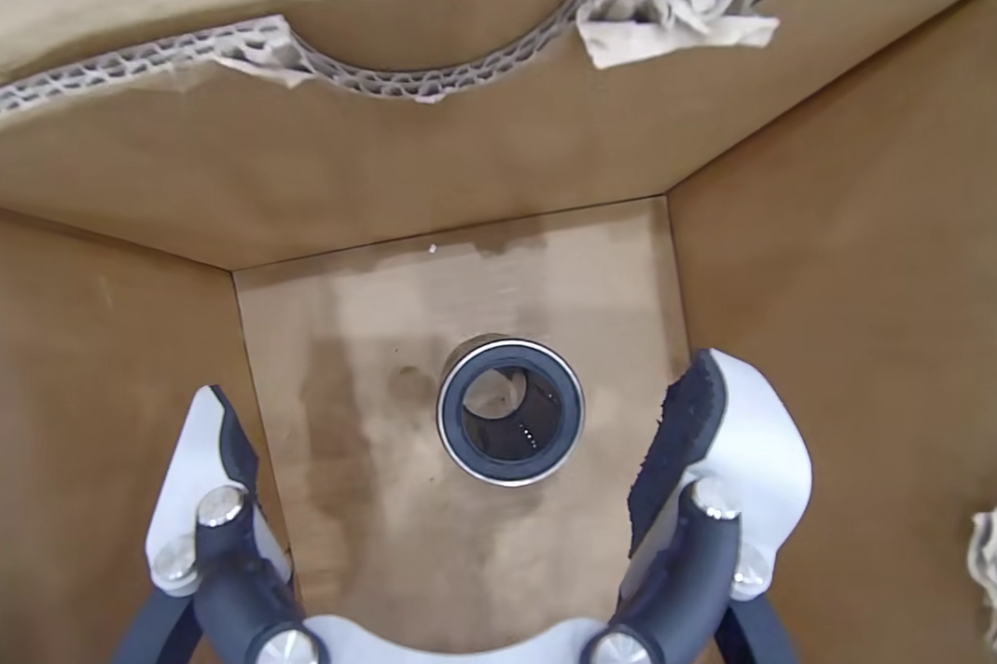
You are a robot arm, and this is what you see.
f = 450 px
If this photo were printed and then turned round through a full circle, which side would the box at <807, 153> be on, left or right?
=> right
Someone sees this photo reflected in a mirror. Which half, left or right, should they look at to find the part of the box at <807, 153>?
=> left
